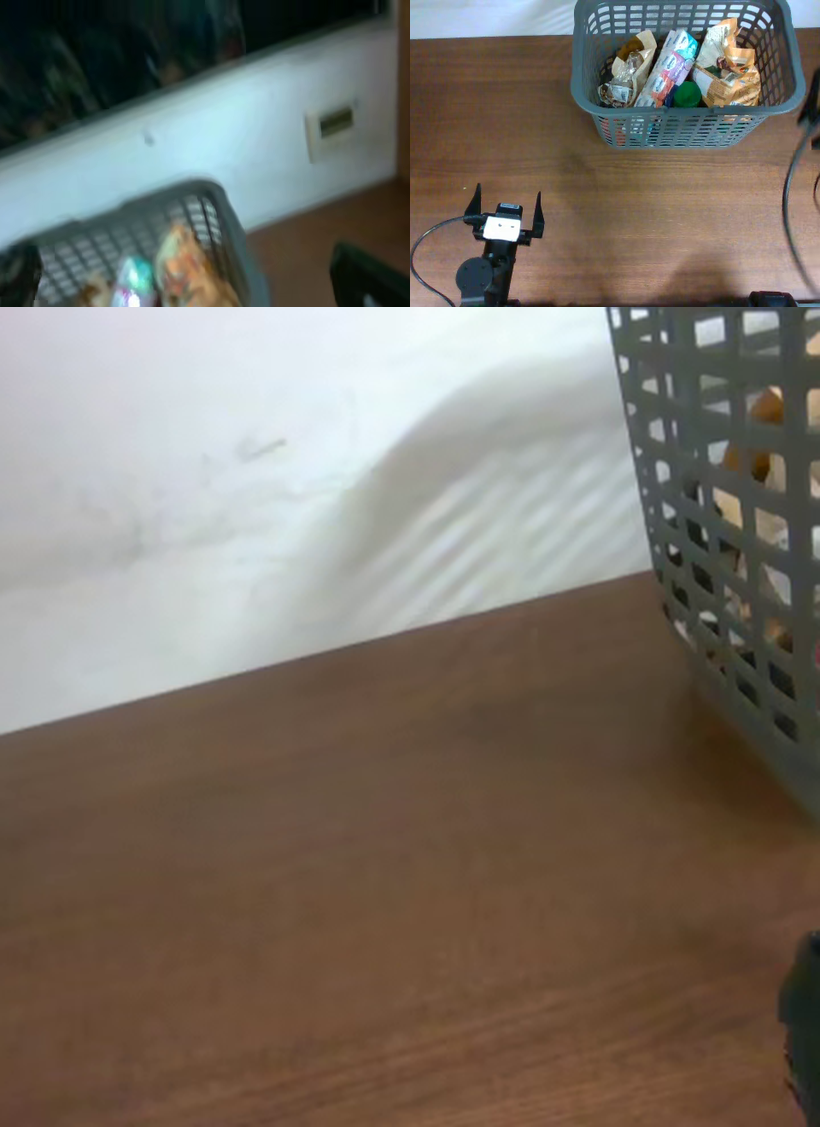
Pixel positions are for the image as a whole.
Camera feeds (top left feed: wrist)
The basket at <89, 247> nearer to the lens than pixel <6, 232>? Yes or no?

Yes.

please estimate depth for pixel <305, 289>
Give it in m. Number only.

0.553

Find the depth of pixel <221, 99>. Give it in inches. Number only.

22.3

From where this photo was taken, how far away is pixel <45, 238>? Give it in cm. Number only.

47.2

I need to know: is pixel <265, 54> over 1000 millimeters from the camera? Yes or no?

No.

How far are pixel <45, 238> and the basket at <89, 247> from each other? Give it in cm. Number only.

7.8

